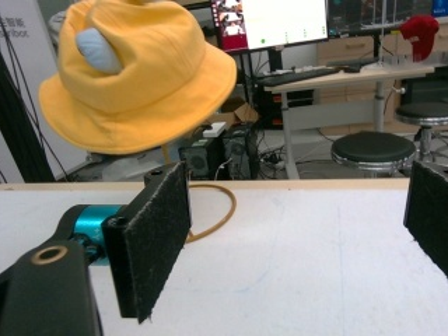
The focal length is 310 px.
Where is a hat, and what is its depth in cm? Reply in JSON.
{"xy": [137, 77], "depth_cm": 27.1}
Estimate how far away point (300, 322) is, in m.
0.244
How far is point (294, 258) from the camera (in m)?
0.314
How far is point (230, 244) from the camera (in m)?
0.348
